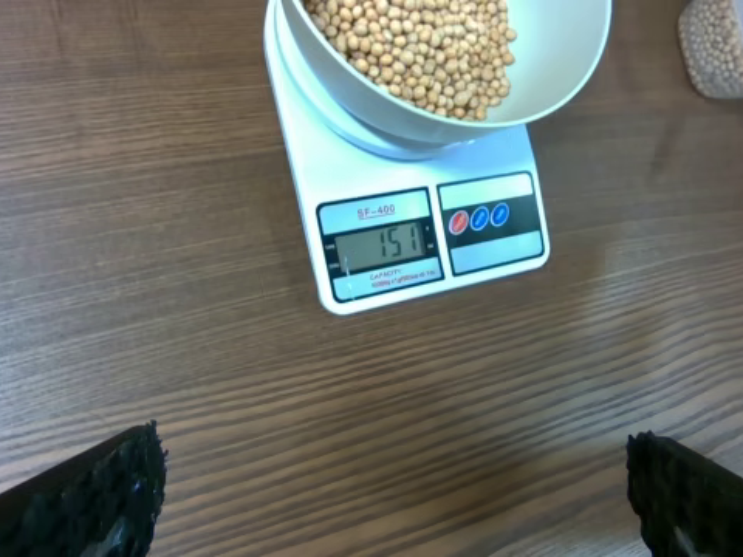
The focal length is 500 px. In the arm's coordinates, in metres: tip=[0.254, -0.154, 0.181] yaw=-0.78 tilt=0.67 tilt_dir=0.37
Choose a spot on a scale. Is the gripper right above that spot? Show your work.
Scale: at (423, 214)
Going straight down, the gripper lands at: (299, 390)
Offset right in the image ≈ 0.064 m
Offset up in the image ≈ 0.101 m
Image right, in the arm's axes = (cos(yaw), sin(yaw)) = (cos(-0.78), sin(-0.78)) = (0.711, -0.703)
Image up, in the arm's axes = (-sin(yaw), cos(yaw)) = (0.703, 0.711)
Move = offset right × image right + offset up × image up = 0.064 × (0.711, -0.703) + 0.101 × (0.703, 0.711) = (0.117, 0.027) m
New position = tip + move = (0.254, -0.154) + (0.117, 0.027) = (0.371, -0.127) m
Length of the move = √(0.117² + 0.027²) = 0.120 m
Lined up (within 0.02 m)? 0.120 ≥ 0.02, so no
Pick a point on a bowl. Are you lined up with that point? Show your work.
Bowl: at (559, 25)
Going straight down, the gripper lands at: (299, 390)
Offset right in the image ≈ 0.124 m
Offset up in the image ≈ 0.200 m
Image right, in the arm's axes = (cos(yaw), sin(yaw)) = (cos(-0.78), sin(-0.78)) = (0.711, -0.703)
Image up, in the arm's axes = (-sin(yaw), cos(yaw)) = (0.703, 0.711)
Move = offset right × image right + offset up × image up = 0.124 × (0.711, -0.703) + 0.200 × (0.703, 0.711) = (0.229, 0.055) m
New position = tip + move = (0.254, -0.154) + (0.229, 0.055) = (0.483, -0.099) m
Length of the move = √(0.229² + 0.055²) = 0.236 m
Lined up (within 0.02 m)? 0.236 ≥ 0.02, so no
